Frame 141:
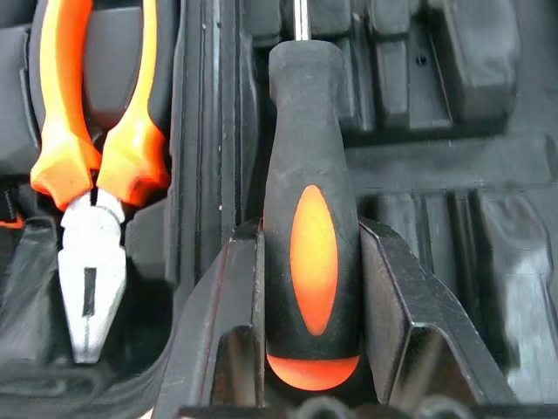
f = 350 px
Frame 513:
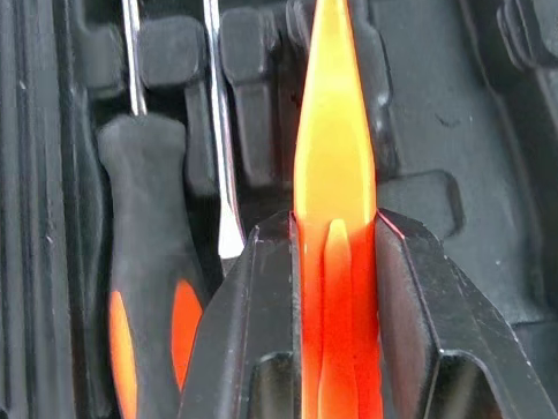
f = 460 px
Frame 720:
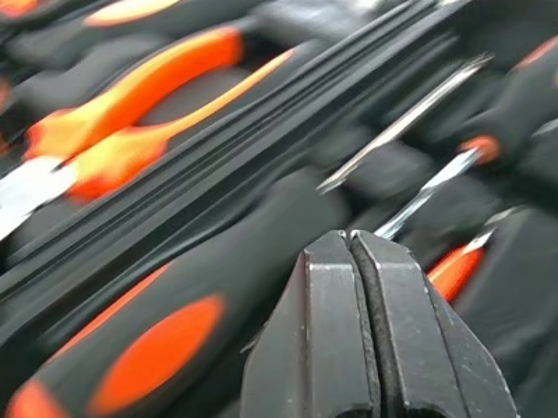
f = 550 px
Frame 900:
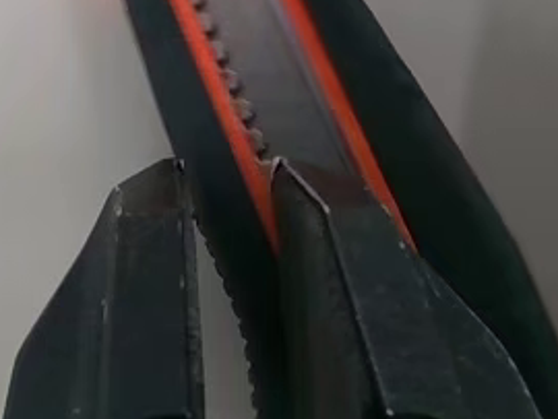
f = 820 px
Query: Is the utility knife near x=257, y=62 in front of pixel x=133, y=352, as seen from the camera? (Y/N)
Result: N
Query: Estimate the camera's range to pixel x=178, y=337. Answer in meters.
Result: approx. 0.066 m
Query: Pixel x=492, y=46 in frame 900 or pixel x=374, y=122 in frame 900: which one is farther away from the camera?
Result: pixel x=492, y=46 in frame 900
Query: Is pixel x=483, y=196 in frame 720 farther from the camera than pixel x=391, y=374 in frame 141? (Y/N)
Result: Y
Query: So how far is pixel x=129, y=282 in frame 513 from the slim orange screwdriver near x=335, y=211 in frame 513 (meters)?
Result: approx. 0.058 m
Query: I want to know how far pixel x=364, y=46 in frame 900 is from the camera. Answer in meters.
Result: approx. 0.105 m
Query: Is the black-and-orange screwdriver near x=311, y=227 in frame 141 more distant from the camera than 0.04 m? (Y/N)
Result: Y
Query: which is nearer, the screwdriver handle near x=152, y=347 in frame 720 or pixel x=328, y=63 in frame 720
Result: the screwdriver handle near x=152, y=347 in frame 720
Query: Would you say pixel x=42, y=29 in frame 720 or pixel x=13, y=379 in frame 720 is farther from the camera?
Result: pixel x=42, y=29 in frame 720
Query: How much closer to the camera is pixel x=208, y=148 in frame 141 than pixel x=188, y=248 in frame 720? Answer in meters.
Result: 0.037 m
